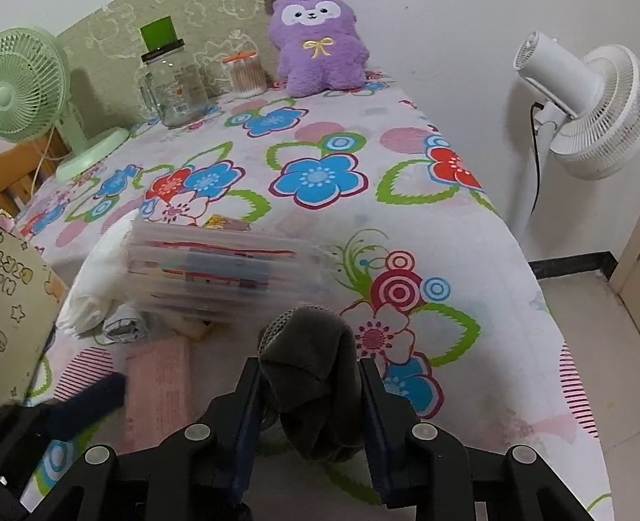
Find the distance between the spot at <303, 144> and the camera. I'd estimate 32.7 cm.
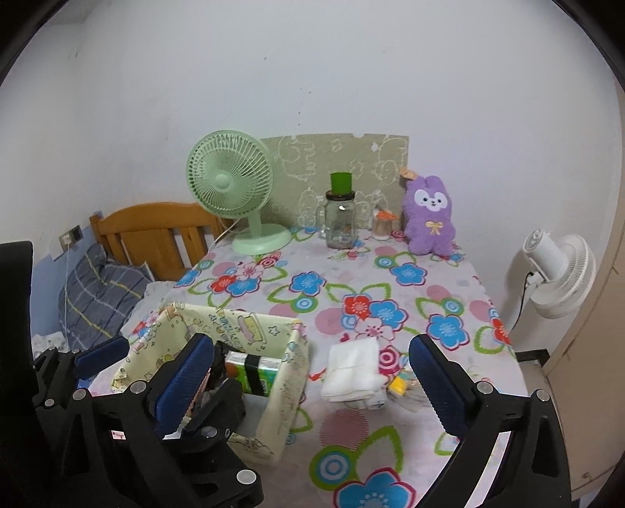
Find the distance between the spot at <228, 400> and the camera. I'd estimate 10.4 cm.
